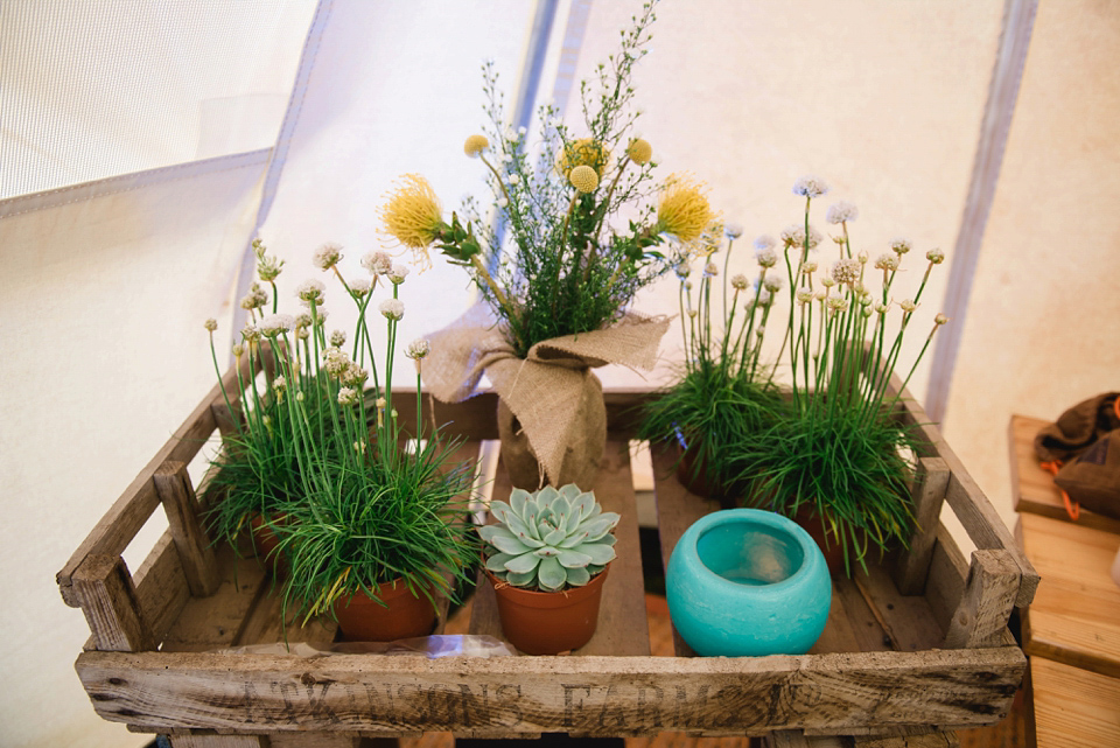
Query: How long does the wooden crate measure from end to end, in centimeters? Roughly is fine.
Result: About 76cm.
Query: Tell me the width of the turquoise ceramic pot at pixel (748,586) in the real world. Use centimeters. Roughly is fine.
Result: About 14cm.
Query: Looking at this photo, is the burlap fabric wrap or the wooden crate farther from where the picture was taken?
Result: The burlap fabric wrap.
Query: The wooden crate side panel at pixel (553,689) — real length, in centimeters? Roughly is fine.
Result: About 73cm.
